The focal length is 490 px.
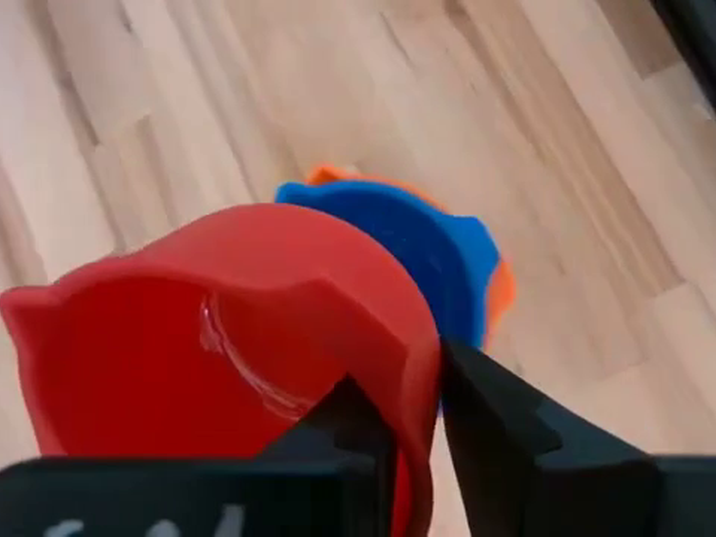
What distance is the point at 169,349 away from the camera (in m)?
0.110

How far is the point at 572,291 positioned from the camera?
187 millimetres

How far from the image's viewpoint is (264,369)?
0.120m

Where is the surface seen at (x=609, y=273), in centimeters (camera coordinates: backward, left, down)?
(-18.4, -9.8, 0.2)

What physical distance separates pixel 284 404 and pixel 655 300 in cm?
14.7

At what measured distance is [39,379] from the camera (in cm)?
9.0

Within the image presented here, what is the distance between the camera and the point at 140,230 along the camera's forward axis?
23.2cm

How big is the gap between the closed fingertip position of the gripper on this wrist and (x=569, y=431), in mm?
48

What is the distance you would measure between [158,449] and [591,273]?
0.161 m

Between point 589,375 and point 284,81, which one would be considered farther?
point 284,81

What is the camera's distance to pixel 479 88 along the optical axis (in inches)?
7.81

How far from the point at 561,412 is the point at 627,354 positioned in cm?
13.6

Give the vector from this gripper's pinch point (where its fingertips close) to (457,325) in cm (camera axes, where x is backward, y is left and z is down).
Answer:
(-3.2, -1.4, -0.2)

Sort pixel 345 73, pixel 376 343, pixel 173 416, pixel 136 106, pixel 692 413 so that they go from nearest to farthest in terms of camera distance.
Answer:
1. pixel 376 343
2. pixel 173 416
3. pixel 692 413
4. pixel 345 73
5. pixel 136 106

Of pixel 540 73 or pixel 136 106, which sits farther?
pixel 136 106

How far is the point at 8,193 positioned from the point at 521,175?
249 millimetres

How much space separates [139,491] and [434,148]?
0.185 m

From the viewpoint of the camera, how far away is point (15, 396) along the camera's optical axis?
0.244 meters

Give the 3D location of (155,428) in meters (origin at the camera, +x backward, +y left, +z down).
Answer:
(-0.107, 0.044, 0.035)

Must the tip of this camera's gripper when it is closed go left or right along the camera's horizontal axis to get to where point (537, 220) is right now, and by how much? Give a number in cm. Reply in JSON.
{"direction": "right", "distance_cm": 5.7}

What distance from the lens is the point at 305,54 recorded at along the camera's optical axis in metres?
0.216

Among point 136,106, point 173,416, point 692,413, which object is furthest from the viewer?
point 136,106

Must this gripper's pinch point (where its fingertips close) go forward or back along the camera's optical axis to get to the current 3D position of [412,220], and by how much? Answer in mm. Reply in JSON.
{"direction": "forward", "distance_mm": 36}

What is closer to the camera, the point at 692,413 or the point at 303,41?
the point at 692,413

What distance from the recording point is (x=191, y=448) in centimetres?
11.1

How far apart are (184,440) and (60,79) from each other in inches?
8.59

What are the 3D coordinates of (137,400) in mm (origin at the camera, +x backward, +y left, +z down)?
(-106, 47, 28)
